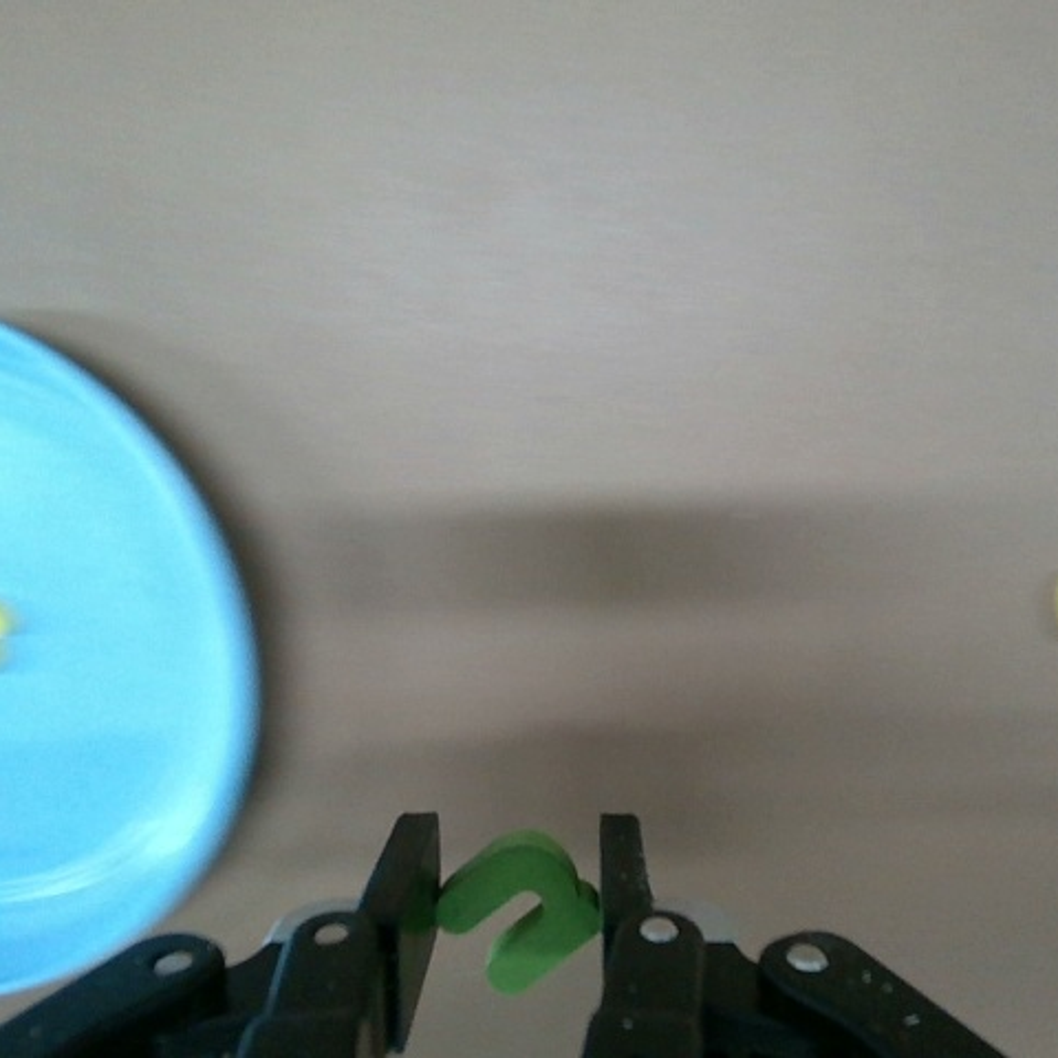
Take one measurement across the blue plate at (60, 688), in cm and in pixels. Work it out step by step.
Real span ~ 17.1 cm
Edge pixels: (56, 355), (56, 975)
Span in pixels = 975 - 355 = 620 px
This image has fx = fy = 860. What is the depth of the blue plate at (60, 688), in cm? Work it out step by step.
Depth = focal length * real span / span in pixels = 860 * 17.1 / 620 = 23.7 cm
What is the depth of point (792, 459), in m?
0.238
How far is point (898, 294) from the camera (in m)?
0.230
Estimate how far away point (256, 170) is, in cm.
22.8
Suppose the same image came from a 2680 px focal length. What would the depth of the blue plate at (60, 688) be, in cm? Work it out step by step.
Depth = focal length * real span / span in pixels = 2680 * 17.1 / 620 = 73.9 cm
